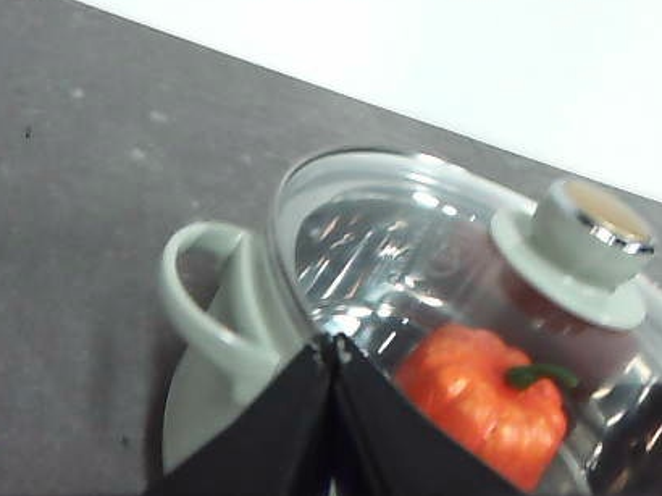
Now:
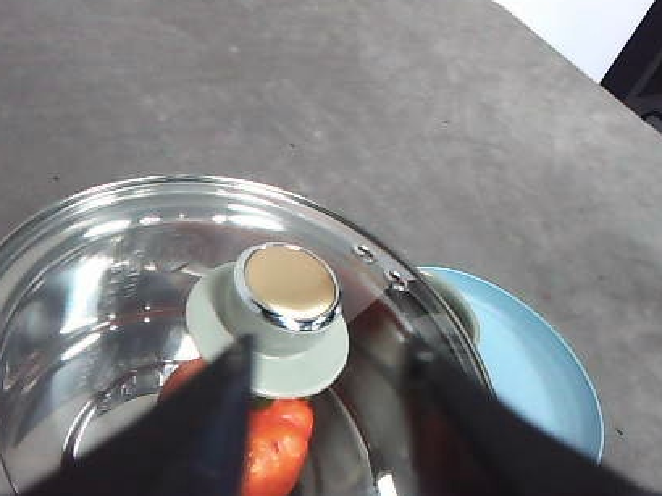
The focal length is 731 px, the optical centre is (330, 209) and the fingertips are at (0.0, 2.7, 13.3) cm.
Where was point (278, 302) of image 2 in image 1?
[596, 217]
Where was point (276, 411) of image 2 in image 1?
[543, 390]
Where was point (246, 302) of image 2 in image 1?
[565, 210]
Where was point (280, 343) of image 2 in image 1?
[591, 257]
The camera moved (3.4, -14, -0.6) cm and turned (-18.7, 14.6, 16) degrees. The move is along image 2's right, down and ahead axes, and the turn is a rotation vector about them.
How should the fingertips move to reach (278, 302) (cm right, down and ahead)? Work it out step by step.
In image 1: (596, 217)
Lens distortion: small
With the camera's turn undone = (596, 217) rotated by (18.7, -14.6, -16) degrees = (368, -71)
Shift in y = -71 - 302 = -373 px
Pixels from centre = -71 - 209 = -280 px
Depth = (focal length * move down - pixels from centre * move ahead) / shift = (731 * (-14) - (-280) * (-0.6)) / (-373) = (-10234 - 168) / (-373) = -10402 / (-373) = 27.9 cm
Right of the camera = (x - centre x) * depth / focal length = (278 - 330) * 27.9 / 731 = -2.0 cm
Down from the camera = (y - centre y) * depth / focal length = (302 - 209) * 27.9 / 731 = 3.5 cm
From the fingertips = (right, down, depth) - fingertips = (-2.0, 3.5, 27.9) - (0.0, 2.7, 13.3) = (-2.0, 0.8, 14.6) cm
Would the fingertips close on that exact spot? no
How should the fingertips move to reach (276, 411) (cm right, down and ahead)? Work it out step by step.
In image 1: (543, 390)
Lens distortion: small
With the camera's turn undone = (543, 390) rotated by (18.7, -14.6, -16) degrees = (356, 111)
Shift in y = 111 - 411 = -300 px
Pixels from centre = 111 - 209 = -98 px
Depth = (focal length * move down - pixels from centre * move ahead) / shift = (731 * (-14) - (-98) * (-0.6)) / (-300) = (-10234 - 58.8) / (-300) = -10292.8 / (-300) = 34.3 cm
Right of the camera = (x - centre x) * depth / focal length = (276 - 330) * 34.3 / 731 = -2.5 cm
Down from the camera = (y - centre y) * depth / focal length = (411 - 209) * 34.3 / 731 = 9.5 cm
From the fingertips = (right, down, depth) - fingertips = (-2.5, 9.5, 34.3) - (0.0, 2.7, 13.3) = (-2.5, 6.8, 21.0) cm
Would the fingertips close on that exact spot? no
